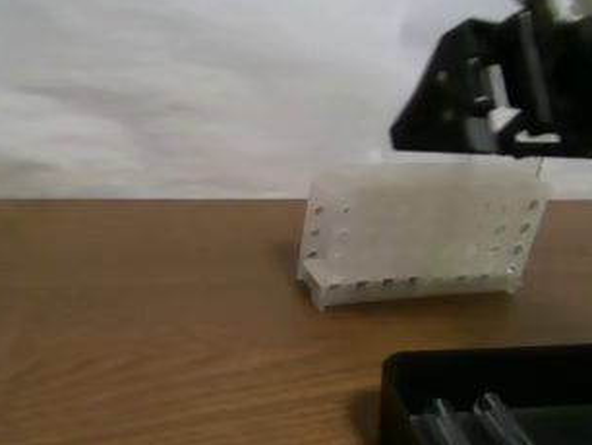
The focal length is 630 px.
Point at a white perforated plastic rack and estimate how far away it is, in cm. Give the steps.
Position in the image: (422, 231)
Endpoints: (303, 240), (540, 219)
Span in the image = √((540 - 303)² + (240 - 219)²) = 238 px
Actual span ≈ 18.5 cm
Distance from the camera = focal length · actual span / span in the image = 630 · 18.5 / 238 = 49.0 cm
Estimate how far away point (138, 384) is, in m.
0.389
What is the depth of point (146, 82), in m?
0.581
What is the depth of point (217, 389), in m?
0.388
